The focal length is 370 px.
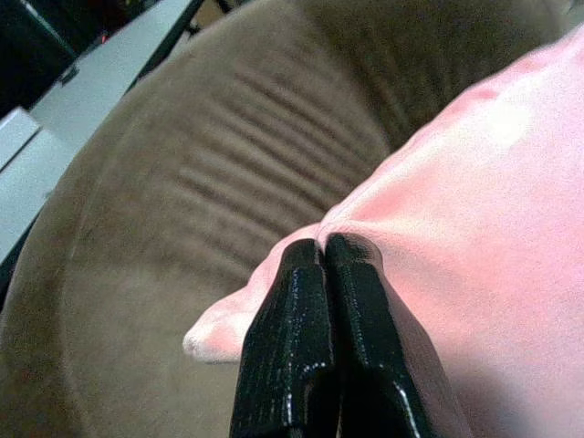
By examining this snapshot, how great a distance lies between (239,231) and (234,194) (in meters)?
0.05

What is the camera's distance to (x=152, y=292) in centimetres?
36.6

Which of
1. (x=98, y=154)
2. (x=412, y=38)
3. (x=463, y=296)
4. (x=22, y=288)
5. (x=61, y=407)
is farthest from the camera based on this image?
(x=412, y=38)

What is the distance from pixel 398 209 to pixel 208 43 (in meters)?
0.51

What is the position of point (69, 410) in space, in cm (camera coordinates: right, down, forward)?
(-16.2, 14.0, 27.5)

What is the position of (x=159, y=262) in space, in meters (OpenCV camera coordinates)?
(-0.138, 0.045, 0.391)

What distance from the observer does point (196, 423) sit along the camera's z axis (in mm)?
275

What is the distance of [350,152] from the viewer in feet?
1.86

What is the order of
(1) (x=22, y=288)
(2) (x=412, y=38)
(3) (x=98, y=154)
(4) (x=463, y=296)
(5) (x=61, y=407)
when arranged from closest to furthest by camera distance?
(4) (x=463, y=296)
(5) (x=61, y=407)
(1) (x=22, y=288)
(3) (x=98, y=154)
(2) (x=412, y=38)

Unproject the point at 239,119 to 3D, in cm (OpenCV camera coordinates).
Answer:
(-7.0, -13.3, 50.3)

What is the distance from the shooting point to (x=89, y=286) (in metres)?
0.35

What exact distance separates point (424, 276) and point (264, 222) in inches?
14.73

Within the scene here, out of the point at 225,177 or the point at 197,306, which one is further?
the point at 225,177

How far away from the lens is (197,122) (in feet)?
1.59

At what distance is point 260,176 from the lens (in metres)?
0.49

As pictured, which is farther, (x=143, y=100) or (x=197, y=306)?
(x=143, y=100)

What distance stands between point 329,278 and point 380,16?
0.56 metres

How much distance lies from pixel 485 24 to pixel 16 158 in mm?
908

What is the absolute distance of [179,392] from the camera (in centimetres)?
29.2

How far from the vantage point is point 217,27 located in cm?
56.1

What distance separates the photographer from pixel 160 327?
339mm

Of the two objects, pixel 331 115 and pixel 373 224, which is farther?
pixel 331 115

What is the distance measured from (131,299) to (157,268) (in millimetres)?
43
